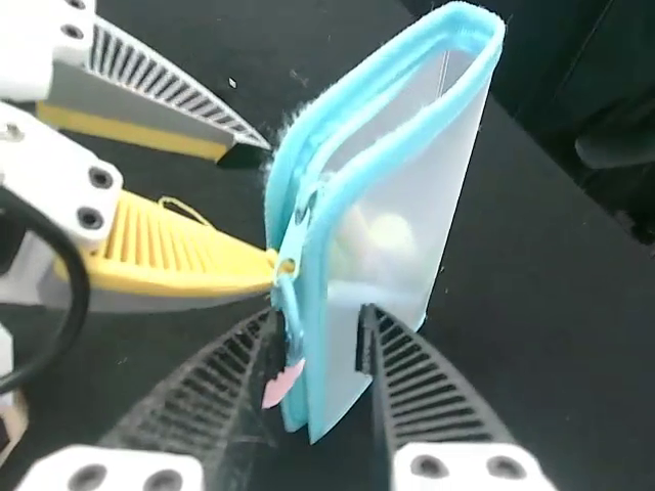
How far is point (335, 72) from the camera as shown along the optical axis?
440mm

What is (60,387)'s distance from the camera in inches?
10.13

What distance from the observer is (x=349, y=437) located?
0.28 metres

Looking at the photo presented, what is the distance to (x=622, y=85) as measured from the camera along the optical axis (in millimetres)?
640

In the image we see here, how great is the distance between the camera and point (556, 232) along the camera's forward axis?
40.1 centimetres

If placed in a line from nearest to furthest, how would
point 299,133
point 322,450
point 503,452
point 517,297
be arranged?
point 503,452, point 299,133, point 322,450, point 517,297

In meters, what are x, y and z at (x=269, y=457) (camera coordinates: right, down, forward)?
(-0.030, 0.125, 0.267)

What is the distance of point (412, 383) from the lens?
0.10 metres

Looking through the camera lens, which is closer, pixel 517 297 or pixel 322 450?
pixel 322 450

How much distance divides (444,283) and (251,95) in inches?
8.88

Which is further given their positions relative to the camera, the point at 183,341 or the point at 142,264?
the point at 183,341

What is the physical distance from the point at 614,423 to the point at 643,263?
0.510ft

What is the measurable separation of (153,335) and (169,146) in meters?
0.16

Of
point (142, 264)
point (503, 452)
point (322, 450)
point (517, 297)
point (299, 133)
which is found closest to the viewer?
point (503, 452)

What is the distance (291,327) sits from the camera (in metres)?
0.14

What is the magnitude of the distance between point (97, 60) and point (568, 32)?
61.8 cm

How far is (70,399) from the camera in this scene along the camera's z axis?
0.26 metres

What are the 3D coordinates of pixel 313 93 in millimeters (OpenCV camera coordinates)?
(-7, -131, 419)

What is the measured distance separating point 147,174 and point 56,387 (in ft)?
0.50

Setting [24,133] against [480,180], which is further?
[480,180]

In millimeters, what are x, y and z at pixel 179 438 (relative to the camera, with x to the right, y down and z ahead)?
(-26, 37, 86)

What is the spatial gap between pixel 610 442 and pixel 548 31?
1.601 feet

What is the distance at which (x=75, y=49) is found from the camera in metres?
0.12
